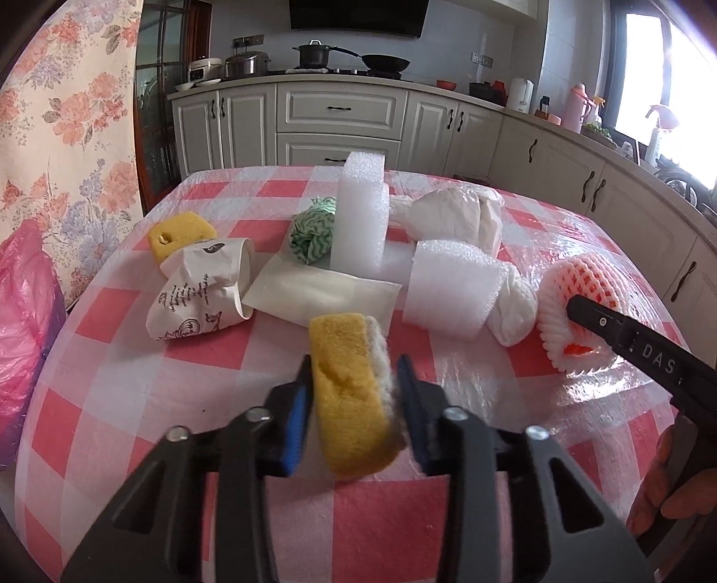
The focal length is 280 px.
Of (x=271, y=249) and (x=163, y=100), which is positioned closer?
(x=271, y=249)

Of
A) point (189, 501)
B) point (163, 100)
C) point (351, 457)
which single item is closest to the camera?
point (189, 501)

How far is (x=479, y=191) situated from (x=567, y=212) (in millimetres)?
377

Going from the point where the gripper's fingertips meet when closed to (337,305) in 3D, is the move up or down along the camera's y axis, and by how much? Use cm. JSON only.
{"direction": "up", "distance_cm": 2.9}

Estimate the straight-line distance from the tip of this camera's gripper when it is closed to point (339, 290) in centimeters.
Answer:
5.1

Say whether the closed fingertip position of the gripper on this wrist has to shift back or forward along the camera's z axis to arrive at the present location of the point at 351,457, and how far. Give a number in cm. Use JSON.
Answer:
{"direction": "back", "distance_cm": 4.8}

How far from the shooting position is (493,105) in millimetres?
1176

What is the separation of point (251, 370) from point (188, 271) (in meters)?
0.07

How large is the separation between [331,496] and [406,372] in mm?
70

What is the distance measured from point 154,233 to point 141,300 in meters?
0.06

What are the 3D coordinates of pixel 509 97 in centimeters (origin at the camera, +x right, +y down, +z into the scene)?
(91.9, -119.4, 115.5)

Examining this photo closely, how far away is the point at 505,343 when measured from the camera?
0.17m

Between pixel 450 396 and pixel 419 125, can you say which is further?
pixel 419 125

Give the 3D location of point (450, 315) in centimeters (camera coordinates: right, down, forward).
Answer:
(5.7, 1.3, 16.2)

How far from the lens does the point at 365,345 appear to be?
107mm

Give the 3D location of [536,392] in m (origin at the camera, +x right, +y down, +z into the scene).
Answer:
(0.119, 0.064, 0.147)

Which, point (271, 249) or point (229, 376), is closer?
point (229, 376)

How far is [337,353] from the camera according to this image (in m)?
0.10

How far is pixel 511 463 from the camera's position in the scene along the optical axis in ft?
0.21

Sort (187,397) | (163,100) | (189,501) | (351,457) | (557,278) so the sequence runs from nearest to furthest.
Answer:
(189,501) → (351,457) → (187,397) → (557,278) → (163,100)

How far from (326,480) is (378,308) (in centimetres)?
9.8

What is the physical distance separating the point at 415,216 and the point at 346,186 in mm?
91

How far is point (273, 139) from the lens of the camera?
4.672ft

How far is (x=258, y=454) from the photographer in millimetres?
63

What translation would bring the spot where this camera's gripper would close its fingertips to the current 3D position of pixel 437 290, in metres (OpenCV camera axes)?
(0.046, -0.038, 0.023)

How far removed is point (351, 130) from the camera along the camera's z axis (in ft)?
4.56

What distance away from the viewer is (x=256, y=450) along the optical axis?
0.06 m
